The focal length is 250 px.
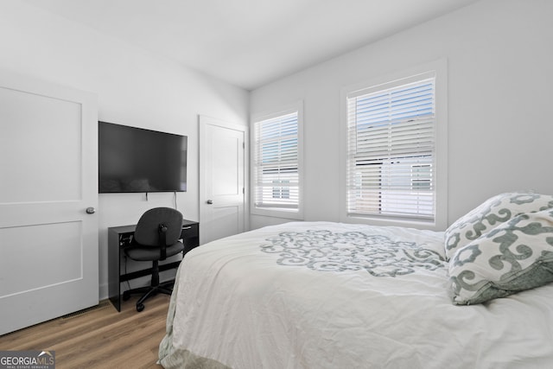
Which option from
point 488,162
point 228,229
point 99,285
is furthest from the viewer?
point 228,229

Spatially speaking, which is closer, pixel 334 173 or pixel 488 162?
pixel 488 162

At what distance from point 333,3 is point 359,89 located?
96 cm

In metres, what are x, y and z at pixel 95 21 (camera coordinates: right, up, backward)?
(-1.78, 1.61, -2.42)

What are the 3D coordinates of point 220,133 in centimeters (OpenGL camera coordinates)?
(-84, 76, -369)

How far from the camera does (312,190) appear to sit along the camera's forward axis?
10.9 feet

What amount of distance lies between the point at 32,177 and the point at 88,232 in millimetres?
647

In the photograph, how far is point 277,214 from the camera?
12.1 ft

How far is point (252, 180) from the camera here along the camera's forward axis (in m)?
4.10

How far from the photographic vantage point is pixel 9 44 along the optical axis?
2.10 meters

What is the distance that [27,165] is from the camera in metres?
2.09

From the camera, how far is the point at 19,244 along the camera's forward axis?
80.7 inches

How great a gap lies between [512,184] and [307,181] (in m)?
2.03

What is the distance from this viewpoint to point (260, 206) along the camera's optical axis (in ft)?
13.2

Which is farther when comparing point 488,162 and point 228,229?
point 228,229

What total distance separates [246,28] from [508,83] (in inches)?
94.1

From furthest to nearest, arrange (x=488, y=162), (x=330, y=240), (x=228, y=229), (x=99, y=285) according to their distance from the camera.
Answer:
1. (x=228, y=229)
2. (x=99, y=285)
3. (x=488, y=162)
4. (x=330, y=240)

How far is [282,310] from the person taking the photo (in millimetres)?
968

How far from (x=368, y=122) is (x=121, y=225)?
9.93 ft

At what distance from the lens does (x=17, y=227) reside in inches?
80.4

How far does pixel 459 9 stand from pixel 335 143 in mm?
1640

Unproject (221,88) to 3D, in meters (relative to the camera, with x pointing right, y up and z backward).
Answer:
(-0.83, 1.45, -3.72)
